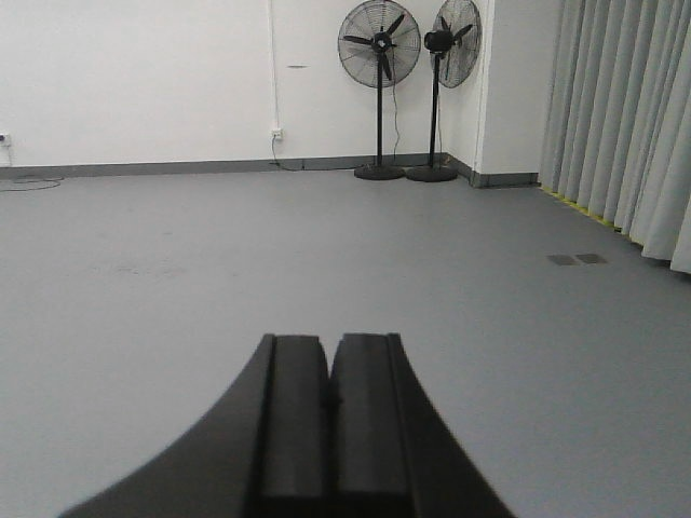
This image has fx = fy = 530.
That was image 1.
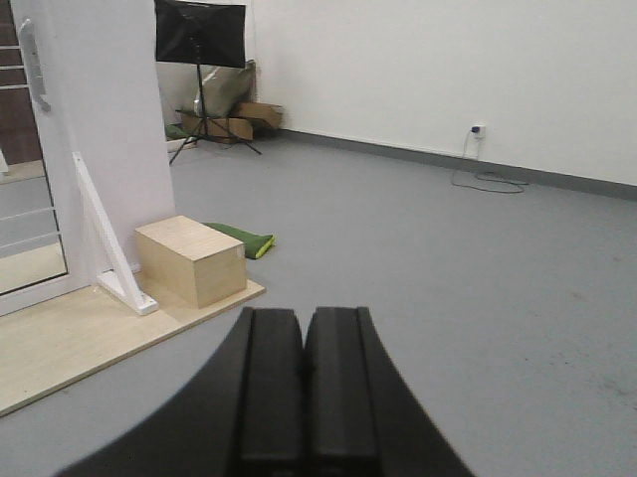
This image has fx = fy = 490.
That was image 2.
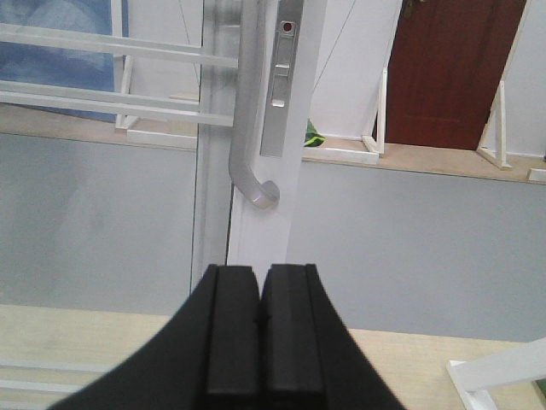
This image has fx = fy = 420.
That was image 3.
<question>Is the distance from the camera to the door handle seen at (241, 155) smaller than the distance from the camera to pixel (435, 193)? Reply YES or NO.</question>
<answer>YES.</answer>
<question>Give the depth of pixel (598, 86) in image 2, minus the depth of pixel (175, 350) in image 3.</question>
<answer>284cm.</answer>
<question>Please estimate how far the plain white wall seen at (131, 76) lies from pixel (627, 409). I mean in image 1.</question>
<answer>374cm.</answer>
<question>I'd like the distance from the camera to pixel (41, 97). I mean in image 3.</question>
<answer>48cm.</answer>
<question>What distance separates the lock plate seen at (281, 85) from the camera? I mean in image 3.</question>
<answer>45cm.</answer>
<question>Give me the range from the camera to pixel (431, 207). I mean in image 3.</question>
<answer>235cm.</answer>
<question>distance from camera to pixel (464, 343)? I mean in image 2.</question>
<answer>164cm.</answer>
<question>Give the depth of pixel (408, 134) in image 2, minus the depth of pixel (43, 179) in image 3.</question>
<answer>337cm.</answer>
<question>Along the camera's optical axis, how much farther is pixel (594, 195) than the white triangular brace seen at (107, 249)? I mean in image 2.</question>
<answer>115cm.</answer>
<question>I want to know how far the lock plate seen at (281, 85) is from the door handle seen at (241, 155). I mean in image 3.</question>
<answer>9cm.</answer>
